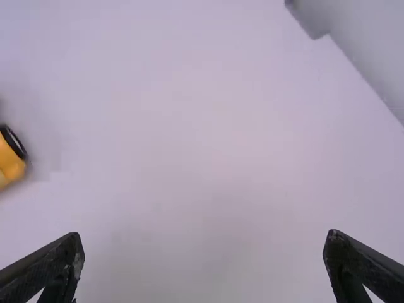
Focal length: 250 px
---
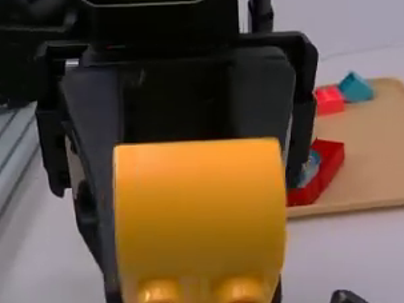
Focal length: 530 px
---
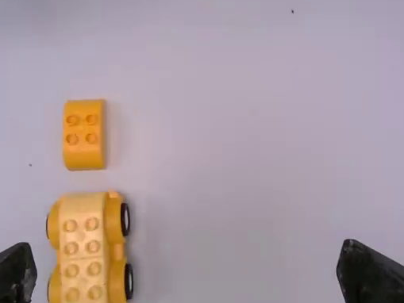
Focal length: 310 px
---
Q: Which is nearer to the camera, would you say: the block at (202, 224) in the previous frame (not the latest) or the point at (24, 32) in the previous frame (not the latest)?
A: block at (202, 224) in the previous frame (not the latest)
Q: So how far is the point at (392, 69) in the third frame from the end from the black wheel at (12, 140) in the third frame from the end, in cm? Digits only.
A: 39.7
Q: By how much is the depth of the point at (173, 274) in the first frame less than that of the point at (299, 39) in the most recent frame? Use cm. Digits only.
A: 12.2
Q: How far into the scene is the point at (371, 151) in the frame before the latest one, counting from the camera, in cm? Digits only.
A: 60.5
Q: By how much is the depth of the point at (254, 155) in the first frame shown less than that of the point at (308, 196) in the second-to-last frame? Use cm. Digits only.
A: 29.9
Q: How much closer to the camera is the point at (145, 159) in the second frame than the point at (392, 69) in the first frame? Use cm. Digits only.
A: 20.4
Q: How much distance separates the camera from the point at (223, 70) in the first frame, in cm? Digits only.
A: 24.5
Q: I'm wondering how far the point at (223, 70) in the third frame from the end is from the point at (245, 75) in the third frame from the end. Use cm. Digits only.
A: 2.5
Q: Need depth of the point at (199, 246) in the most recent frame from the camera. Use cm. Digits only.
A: 26.0
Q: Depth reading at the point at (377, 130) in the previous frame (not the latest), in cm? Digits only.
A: 64.1
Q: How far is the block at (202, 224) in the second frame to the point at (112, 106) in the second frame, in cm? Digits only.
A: 7.1
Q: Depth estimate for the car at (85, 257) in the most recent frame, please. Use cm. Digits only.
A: 21.5
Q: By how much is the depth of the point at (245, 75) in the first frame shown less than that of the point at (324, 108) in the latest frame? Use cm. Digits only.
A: 3.8
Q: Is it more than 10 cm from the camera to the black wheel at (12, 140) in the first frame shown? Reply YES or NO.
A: YES
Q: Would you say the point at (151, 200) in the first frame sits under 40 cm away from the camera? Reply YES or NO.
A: YES
